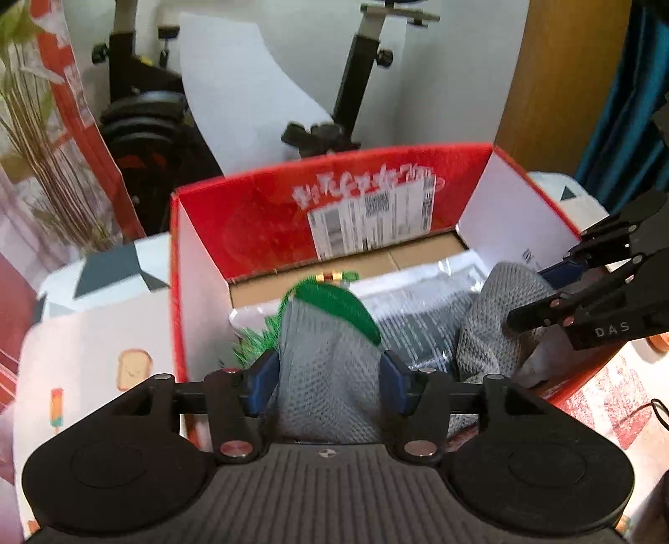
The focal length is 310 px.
What distance is the surface at (118, 153) from the camera at? (in cm)
Approx. 61 cm

In this photo, does the surface at (279, 467) lie less than 10 cm from the point the shot was taken from?
Yes

Find the depth of the surface at (475, 62). (in cm)
Approx. 56 cm

I want to know how far the surface at (301, 118) is from the camera. (in cm)
Approx. 71 cm

which one is more distant the surface at (208, 237) or the surface at (518, 363)
The surface at (208, 237)

How far does the surface at (225, 378) lie from the point of view of this shot? (in cm)
Approx. 10 cm

Quick check: how far is the surface at (475, 62) from the surface at (518, 363)? (in cm)
Approx. 74 cm

In three-dimensional space, how far apart are the surface at (208, 237) and the surface at (279, 467)? (in cm)
Approx. 23 cm

